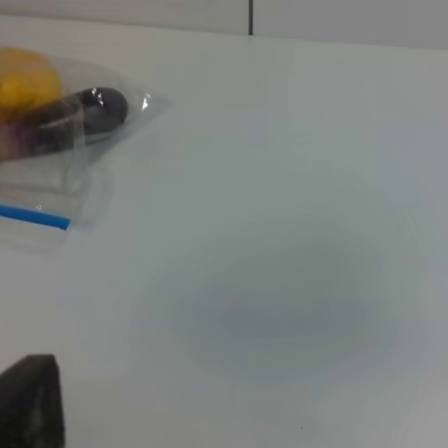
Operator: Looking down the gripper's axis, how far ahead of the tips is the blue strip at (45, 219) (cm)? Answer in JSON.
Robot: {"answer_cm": 31.6}
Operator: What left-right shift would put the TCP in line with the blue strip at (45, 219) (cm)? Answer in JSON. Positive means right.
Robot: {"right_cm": -14.0}
